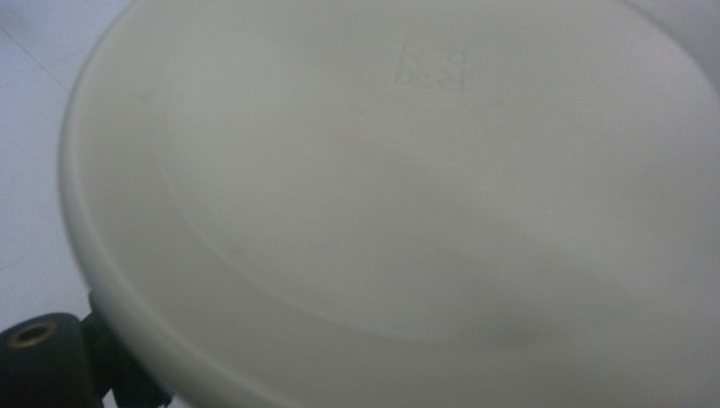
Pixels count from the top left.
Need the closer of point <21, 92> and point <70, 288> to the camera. point <70, 288>
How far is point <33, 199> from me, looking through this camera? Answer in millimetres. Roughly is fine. 202 mm
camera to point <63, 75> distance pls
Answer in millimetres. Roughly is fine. 264 mm
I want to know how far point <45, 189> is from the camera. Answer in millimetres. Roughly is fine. 205 mm
